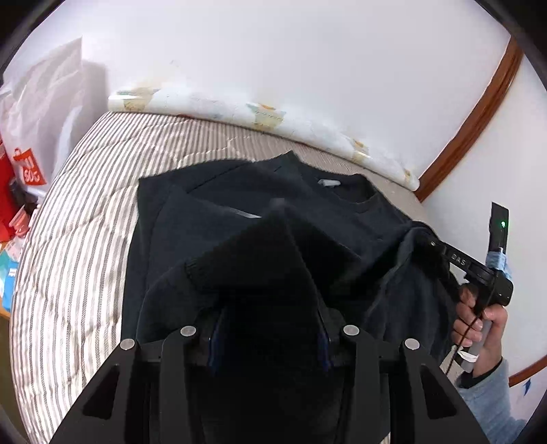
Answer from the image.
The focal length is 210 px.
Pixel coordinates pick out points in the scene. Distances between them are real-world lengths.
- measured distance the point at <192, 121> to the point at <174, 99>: 5.6 cm
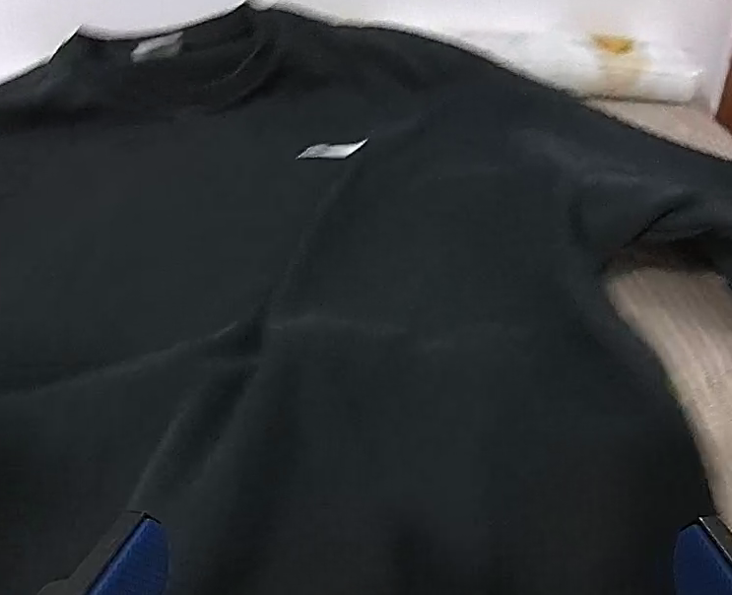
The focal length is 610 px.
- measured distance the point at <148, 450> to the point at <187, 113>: 31.3 cm
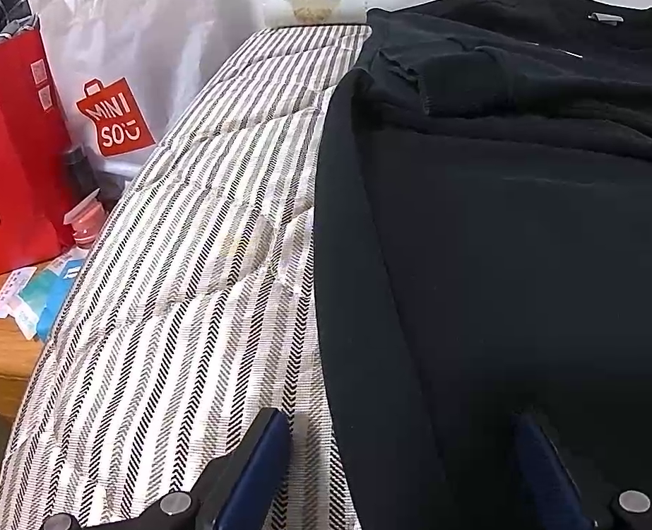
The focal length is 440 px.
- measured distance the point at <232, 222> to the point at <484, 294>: 11.8 cm
